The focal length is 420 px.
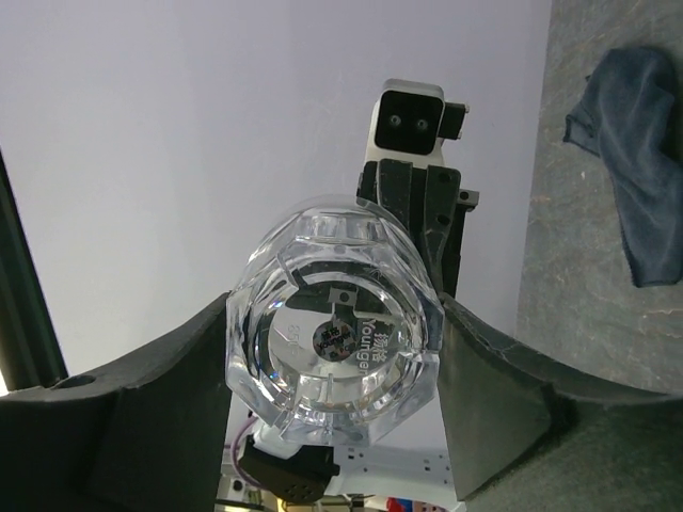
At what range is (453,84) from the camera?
691 mm

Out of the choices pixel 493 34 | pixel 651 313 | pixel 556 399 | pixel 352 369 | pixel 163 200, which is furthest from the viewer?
pixel 163 200

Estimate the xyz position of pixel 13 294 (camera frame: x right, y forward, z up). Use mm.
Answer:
(-1623, 2039, -186)

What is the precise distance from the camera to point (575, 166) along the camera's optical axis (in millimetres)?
535

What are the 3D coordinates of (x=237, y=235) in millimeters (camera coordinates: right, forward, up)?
(-194, 780, 41)

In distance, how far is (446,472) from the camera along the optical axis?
1.882 feet

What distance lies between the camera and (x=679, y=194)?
0.357 meters

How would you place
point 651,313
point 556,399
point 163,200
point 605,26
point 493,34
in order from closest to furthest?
point 556,399, point 651,313, point 605,26, point 493,34, point 163,200

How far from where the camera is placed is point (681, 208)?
35.6cm

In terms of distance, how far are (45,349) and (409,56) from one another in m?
2.437

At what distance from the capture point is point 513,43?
0.667m

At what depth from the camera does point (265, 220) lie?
2.527 ft

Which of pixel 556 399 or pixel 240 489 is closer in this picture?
pixel 556 399

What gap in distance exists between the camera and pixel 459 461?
109 mm

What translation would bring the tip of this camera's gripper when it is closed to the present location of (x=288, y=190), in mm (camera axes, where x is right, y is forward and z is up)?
(-93, 604, 138)

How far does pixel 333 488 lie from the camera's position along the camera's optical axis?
0.512 m

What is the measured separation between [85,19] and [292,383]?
78.0 centimetres

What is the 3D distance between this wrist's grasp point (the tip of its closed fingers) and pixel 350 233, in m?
0.031

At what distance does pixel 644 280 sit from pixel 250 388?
16.38 inches

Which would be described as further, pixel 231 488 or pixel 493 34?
pixel 231 488

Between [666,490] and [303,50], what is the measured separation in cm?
73.3

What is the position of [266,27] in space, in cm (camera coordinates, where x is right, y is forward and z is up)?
(-12.0, 66.3, 36.9)

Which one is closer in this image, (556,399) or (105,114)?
(556,399)

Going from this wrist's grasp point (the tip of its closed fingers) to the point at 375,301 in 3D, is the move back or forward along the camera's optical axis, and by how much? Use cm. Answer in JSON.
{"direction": "back", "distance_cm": 2.8}

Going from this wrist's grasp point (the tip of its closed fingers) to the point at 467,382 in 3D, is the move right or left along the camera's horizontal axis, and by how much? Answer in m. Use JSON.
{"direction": "right", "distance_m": 0.033}

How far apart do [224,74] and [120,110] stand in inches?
7.58

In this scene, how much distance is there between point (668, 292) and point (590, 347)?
0.498 ft
